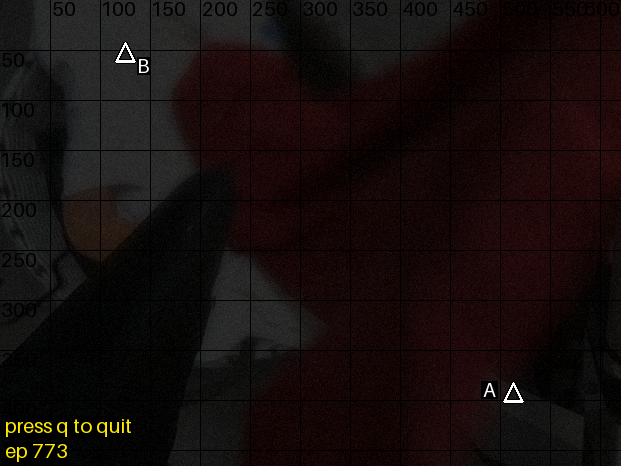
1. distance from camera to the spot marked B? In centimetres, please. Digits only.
59
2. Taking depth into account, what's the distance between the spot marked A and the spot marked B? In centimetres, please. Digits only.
51
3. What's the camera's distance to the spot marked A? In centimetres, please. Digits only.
62
